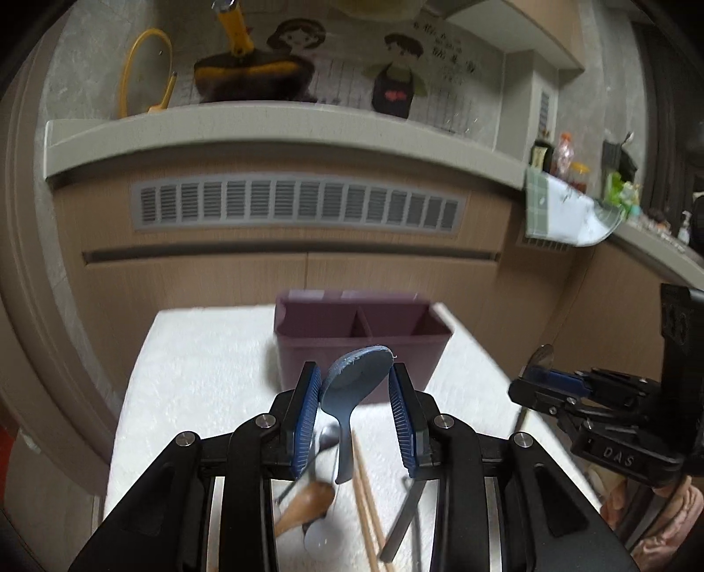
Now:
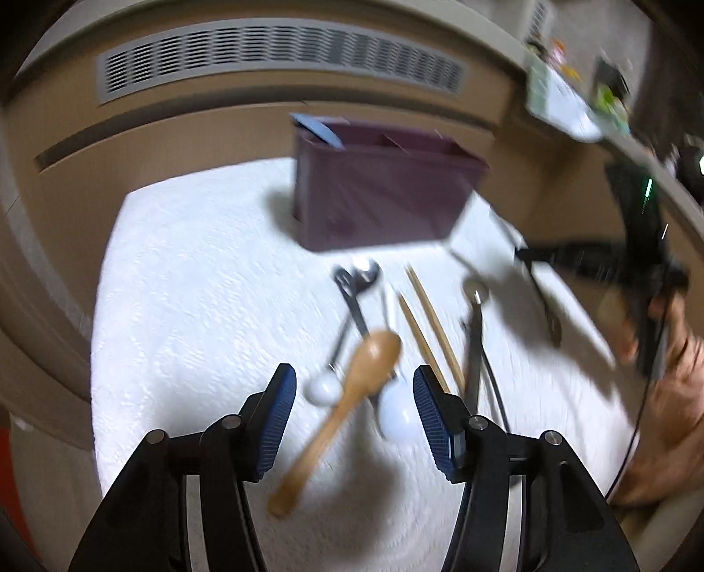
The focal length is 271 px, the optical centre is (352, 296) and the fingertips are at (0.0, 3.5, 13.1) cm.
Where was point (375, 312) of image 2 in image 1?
[327, 467]
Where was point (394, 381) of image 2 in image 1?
[321, 518]
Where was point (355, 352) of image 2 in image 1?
[297, 494]
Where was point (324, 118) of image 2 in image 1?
[304, 293]
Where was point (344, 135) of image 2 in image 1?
[316, 318]
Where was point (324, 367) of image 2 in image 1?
[275, 499]
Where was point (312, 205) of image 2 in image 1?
[285, 378]
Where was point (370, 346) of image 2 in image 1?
[307, 494]
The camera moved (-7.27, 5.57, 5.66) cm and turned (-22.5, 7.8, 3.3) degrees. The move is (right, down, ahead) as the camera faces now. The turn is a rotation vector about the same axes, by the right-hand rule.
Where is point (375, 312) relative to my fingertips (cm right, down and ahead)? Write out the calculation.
Same point in image 1: (327, 467)
Lens distortion: large, but it has little effect on this depth
Without the rotation = (327, 467) rotated by (22.5, -7.8, -3.3) degrees = (301, 346)
Shift in x = 301 − 375 = -74 px
Pixels from centre = 301 − 352 = -51 px
Depth = (focal length × move right − pixels from centre × move ahead) / shift = (271 × (-7.27) − (-51) × 5.66) / (-74) = (-1970.17 − (-288.66)) / (-74) = -1681.51 / (-74) = 22.7 cm
Right of the camera = (x − centre x) × depth / focal length = (375 − 352) × 22.7 / 271 = 1.9 cm
Down from the camera = (y − centre y) × depth / focal length = (312 − 296) × 22.7 / 271 = 1.3 cm
Offset = (right, down, depth) − fingertips = (1.9, 1.3, 22.7) − (0.0, 3.5, 13.1) = (1.9, -2.2, 9.6) cm
If I closed now, would that point be between the fingertips? no
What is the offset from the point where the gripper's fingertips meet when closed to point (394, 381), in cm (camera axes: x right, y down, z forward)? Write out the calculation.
Same point in image 1: (321, 518)
Lens distortion: large, but it has little effect on this depth
Without the rotation = (321, 518) rotated by (22.5, -7.8, -3.3) degrees = (300, 382)
Shift in x = 300 − 394 = -94 px
Pixels from centre = 300 − 352 = -52 px
Depth = (focal length × move right − pixels from centre × move ahead) / shift = (271 × (-7.27) − (-52) × 5.66) / (-94) = (-1970.17 − (-294.32)) / (-94) = -1675.85 / (-94) = 17.8 cm
Right of the camera ≈ 2.8 cm
Down from the camera ≈ 5.9 cm
Offset = (right, down, depth) − fingertips = (2.8, 5.9, 17.8) − (0.0, 3.5, 13.1) = (2.8, 2.4, 4.7) cm
If I closed now, would that point be between the fingertips? no
